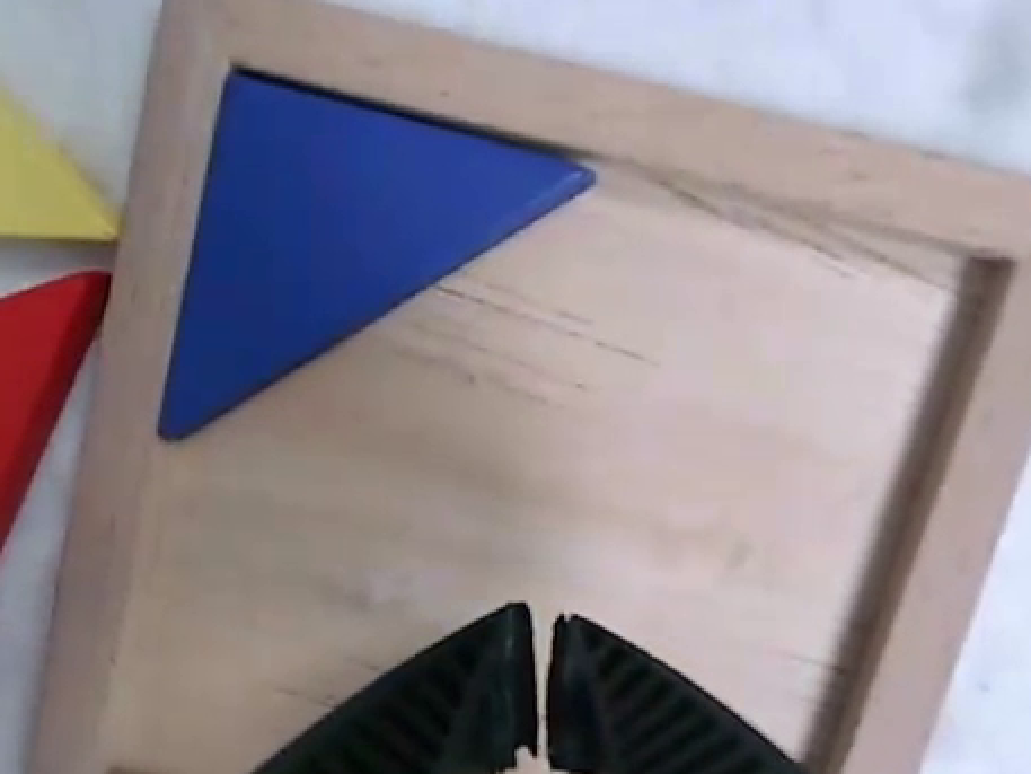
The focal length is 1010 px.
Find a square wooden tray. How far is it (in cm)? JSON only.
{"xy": [718, 414], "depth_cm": 13.9}
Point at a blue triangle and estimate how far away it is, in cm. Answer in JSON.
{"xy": [341, 208], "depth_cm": 13.3}
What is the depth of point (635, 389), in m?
0.138
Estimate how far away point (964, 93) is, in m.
0.132
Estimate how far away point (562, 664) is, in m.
0.120
